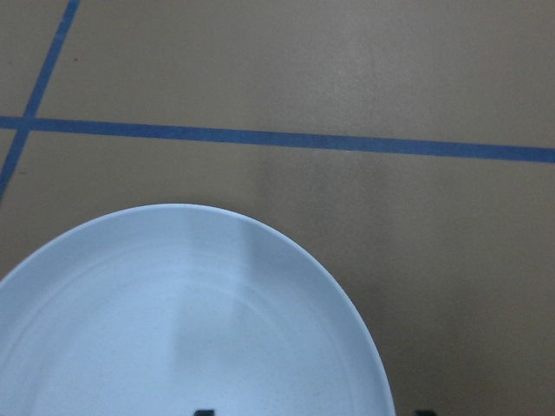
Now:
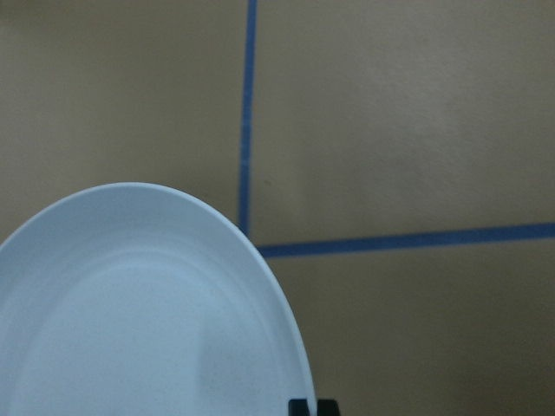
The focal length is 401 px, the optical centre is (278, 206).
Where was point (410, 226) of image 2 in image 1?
[204, 124]
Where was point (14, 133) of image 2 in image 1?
out of view
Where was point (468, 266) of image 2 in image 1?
[246, 168]
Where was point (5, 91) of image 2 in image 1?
out of view
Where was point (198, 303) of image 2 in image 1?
out of view
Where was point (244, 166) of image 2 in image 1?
[59, 43]
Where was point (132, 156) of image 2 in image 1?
out of view
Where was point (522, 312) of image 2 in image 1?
[281, 214]
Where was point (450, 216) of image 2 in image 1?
[244, 120]
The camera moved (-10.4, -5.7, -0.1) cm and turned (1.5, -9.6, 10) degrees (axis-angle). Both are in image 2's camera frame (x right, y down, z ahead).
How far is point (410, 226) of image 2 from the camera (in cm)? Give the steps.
Same point in image 1: (204, 124)
Lens distortion: small
Corrected for the turn = (204, 124) rotated by (-1.5, 9.6, -10) degrees = (260, 144)
Shift in x = 260 - 410 = -150 px
Pixels from centre = 260 - 278 = -18 px
Depth = (focal length * move right - pixels from centre * move ahead) / shift = (401 * (-10.4) - (-18) * (-0.1)) / (-150) = (-4170.4 - 1.8) / (-150) = -4172.2 / (-150) = 27.8 cm
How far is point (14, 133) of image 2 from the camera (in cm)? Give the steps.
Same point in image 1: out of view, so can't triangulate
Depth ≈ 43.8 cm
